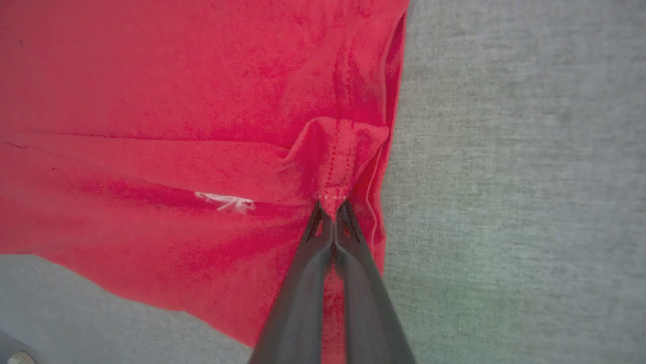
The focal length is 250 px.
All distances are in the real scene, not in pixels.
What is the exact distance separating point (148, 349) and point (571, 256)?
0.679 feet

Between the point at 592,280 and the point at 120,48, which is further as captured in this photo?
the point at 120,48

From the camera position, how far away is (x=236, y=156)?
0.099m

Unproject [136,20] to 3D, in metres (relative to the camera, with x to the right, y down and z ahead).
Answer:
(-0.086, -0.073, 0.110)

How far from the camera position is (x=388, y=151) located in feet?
0.285

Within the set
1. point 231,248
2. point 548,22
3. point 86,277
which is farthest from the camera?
point 86,277

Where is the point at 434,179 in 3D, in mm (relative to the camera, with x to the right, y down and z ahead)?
(38, 0, 86)

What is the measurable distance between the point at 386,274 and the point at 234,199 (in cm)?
6.9

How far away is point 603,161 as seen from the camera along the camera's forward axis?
7.2 cm

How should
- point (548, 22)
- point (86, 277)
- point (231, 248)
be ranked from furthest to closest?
point (86, 277) > point (231, 248) > point (548, 22)

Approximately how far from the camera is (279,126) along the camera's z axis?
9.6 cm

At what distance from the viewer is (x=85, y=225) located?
13.7cm

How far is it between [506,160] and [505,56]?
0.032 m

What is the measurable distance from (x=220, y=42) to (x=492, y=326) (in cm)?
15.0

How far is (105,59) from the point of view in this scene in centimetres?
11.8

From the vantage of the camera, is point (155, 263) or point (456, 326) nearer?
point (456, 326)

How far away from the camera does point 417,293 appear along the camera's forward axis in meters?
0.093

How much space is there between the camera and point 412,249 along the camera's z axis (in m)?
0.091

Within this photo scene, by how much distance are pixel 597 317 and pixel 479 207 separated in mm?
54

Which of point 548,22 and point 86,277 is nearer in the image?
point 548,22

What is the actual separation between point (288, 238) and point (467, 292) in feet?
0.228

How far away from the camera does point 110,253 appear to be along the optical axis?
0.137 m

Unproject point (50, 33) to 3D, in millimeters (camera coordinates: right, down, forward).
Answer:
(-146, -79, 123)
